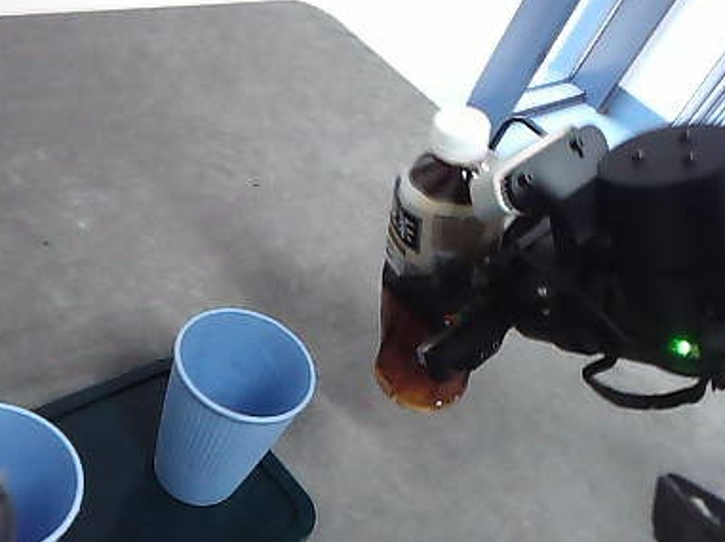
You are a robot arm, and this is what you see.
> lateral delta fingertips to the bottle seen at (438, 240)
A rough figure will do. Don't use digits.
right fifty-nine millimetres
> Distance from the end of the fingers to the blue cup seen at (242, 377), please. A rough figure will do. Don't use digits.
four hundred thirty-four millimetres
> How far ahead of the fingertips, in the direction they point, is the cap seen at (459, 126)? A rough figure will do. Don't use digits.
three hundred eighty-three millimetres
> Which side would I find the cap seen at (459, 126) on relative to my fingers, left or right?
right
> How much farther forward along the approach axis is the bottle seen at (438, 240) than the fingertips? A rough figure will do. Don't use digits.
three hundred eighty millimetres
